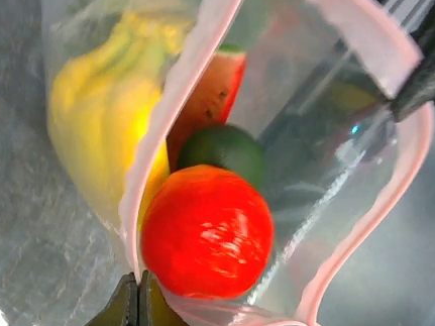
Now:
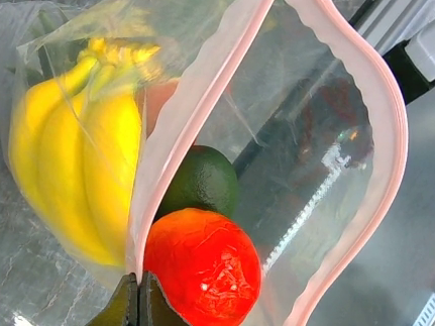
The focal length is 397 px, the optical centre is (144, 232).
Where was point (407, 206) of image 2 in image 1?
[428, 202]
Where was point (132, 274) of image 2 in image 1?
on the gripper
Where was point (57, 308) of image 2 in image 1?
[65, 299]
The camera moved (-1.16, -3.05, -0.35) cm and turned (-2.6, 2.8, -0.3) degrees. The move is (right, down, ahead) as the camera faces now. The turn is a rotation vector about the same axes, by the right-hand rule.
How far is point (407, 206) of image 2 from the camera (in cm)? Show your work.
Same point in image 1: (428, 202)
Lens distortion: too large to triangulate
Estimated depth ≈ 66.3 cm
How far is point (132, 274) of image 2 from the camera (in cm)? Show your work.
Same point in image 1: it moves with the camera, so can't triangulate
Estimated depth ≈ 14.0 cm
